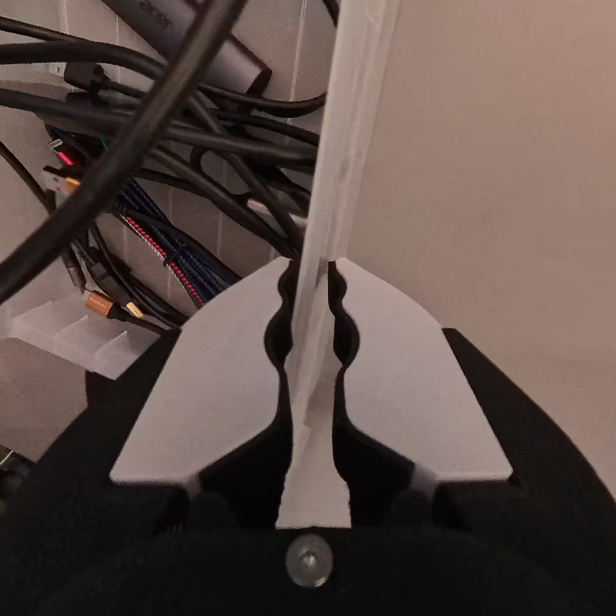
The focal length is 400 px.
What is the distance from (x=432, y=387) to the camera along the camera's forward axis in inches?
3.17

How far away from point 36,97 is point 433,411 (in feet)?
0.414

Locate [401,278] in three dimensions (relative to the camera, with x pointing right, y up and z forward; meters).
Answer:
(0.048, 0.016, 0.202)

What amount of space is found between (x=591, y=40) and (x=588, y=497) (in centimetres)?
16.1

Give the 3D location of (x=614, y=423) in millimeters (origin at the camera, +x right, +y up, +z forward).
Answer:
(150, -55, 193)

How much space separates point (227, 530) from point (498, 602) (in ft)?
0.116

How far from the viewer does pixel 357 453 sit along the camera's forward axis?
0.072 meters

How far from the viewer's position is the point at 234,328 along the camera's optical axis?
0.318 feet

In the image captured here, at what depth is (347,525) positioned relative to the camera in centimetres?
29.2

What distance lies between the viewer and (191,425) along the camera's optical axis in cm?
7.4

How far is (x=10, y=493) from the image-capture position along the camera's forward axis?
18.53 inches

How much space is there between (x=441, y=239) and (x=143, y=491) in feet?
0.538

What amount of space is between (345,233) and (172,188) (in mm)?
107

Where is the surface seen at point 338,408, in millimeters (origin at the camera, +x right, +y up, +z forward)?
(6, -19, 77)

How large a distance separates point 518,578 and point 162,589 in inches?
1.71

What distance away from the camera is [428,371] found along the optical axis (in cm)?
8.4

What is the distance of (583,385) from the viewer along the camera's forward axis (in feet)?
0.625

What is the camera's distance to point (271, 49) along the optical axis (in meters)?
0.178
